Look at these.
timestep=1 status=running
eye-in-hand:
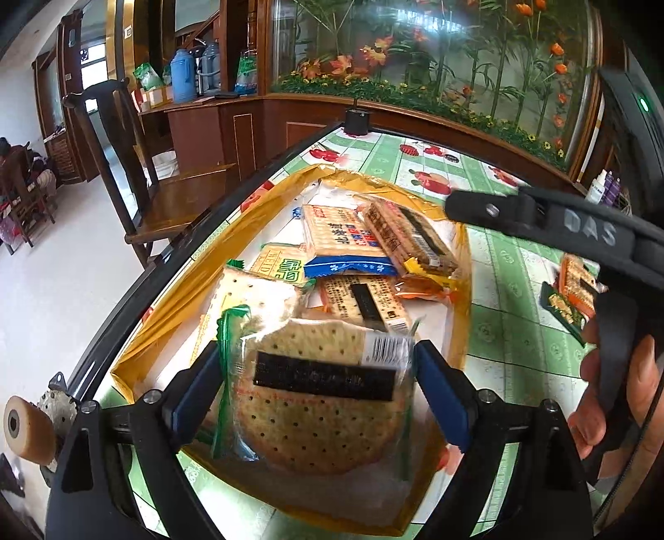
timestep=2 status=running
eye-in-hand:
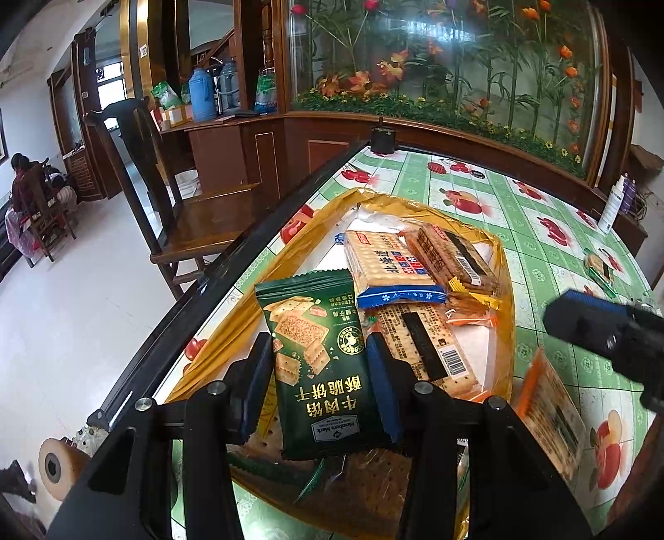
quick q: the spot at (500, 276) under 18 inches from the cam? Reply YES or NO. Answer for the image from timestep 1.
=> YES
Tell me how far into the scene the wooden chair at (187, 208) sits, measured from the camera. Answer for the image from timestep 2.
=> 36.7 inches
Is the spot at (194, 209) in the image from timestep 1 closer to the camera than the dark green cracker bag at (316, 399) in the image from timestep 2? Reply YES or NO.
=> NO
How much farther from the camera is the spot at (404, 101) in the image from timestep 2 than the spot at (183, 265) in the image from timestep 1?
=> 31.4 inches
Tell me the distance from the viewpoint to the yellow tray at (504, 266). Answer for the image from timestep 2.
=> 7.8 inches
